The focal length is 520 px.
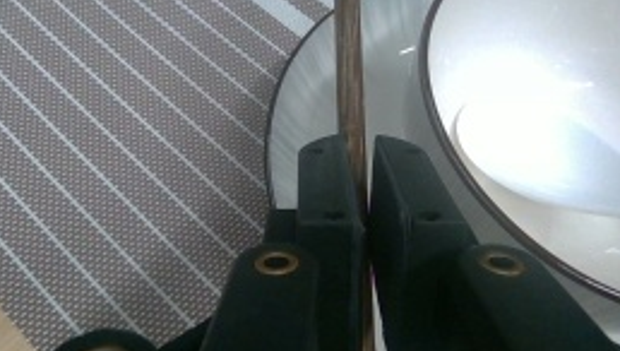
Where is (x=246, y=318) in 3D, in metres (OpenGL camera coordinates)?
(-0.008, -0.017, -0.063)

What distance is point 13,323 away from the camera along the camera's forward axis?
160 millimetres

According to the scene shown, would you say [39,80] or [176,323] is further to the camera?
[39,80]

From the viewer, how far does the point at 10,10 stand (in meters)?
0.215

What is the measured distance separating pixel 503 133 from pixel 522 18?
0.119 feet

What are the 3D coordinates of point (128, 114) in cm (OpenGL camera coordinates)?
(-6.9, 2.3, -19.7)

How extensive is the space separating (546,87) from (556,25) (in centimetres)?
2.0

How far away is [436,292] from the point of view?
0.080 meters

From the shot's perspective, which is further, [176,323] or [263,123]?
[263,123]

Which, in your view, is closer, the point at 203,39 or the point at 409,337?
the point at 409,337

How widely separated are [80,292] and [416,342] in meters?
0.123

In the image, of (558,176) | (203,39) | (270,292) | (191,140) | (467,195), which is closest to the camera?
(270,292)

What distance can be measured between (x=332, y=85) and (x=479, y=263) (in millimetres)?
126

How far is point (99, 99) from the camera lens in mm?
199

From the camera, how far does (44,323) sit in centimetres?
16.1

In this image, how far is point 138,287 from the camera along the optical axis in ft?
0.552

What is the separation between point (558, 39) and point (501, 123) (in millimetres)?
32

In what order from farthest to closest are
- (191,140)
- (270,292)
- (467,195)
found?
(191,140) > (467,195) > (270,292)

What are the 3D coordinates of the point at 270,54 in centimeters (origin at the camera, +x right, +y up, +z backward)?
(-1.7, 5.1, -21.7)

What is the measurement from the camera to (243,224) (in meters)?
0.181

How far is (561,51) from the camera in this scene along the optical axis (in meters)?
0.166

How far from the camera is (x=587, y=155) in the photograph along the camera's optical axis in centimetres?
16.1

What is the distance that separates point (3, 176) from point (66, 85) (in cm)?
4.3
